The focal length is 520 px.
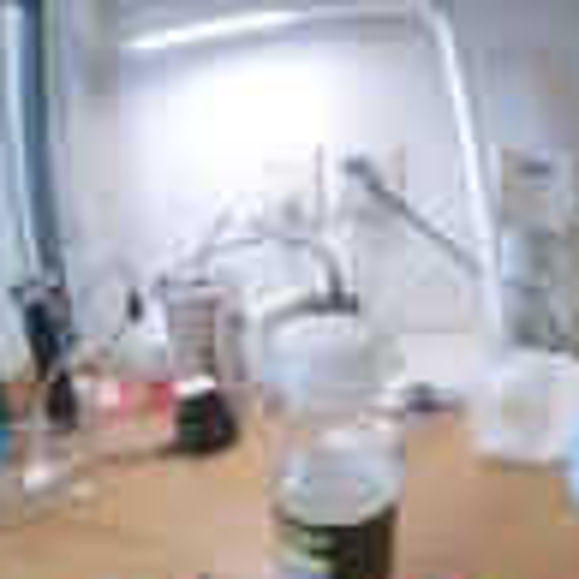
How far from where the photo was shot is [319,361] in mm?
171

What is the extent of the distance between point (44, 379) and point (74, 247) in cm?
23.0

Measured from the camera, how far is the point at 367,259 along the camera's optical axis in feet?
2.103

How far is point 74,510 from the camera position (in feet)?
1.215

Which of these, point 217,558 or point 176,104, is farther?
point 176,104

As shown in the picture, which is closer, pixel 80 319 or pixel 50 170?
pixel 50 170

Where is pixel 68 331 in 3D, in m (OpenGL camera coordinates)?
(-0.310, -0.049, -0.686)

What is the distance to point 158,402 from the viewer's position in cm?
55.8

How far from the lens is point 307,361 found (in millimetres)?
172

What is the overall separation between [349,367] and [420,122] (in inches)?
19.33

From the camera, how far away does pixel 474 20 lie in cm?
54.2

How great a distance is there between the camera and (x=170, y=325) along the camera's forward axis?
1.795 feet

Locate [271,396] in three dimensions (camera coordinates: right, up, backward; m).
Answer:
(-0.021, -0.119, -0.576)

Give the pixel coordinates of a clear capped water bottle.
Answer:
[337,546]

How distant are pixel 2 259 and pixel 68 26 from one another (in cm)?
34.1

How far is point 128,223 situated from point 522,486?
1.830 feet

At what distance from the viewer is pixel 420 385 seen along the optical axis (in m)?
0.533

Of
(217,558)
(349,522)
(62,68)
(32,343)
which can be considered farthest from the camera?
(62,68)
